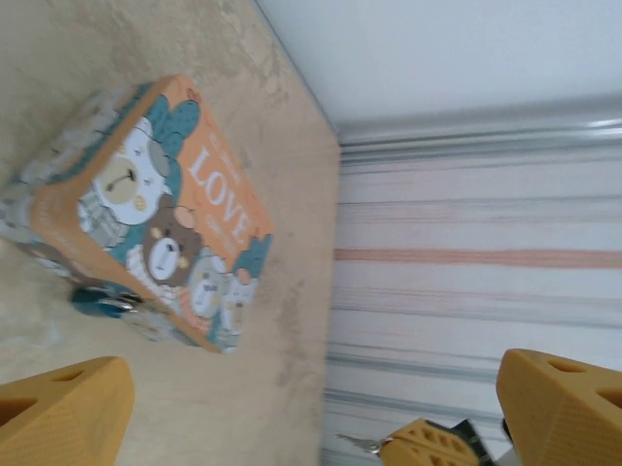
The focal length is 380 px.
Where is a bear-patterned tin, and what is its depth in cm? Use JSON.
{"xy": [137, 203], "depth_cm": 20.8}
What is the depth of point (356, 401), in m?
0.766
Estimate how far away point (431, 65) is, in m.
0.686
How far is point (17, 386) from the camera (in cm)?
7.5
